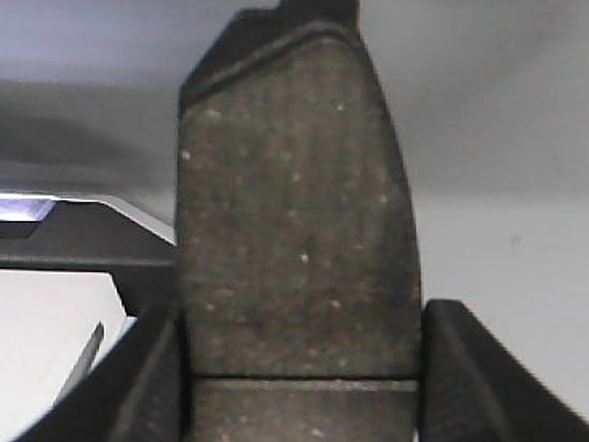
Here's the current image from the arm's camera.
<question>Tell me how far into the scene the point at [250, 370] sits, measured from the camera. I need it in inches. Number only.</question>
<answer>5.3</answer>
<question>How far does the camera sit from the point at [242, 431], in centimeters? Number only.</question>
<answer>13.6</answer>
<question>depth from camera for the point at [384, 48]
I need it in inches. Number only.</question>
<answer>40.4</answer>
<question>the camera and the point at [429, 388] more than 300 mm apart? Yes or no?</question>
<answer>No</answer>
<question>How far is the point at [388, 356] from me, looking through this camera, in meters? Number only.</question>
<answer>0.136</answer>
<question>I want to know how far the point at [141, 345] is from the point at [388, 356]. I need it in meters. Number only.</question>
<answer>0.049</answer>
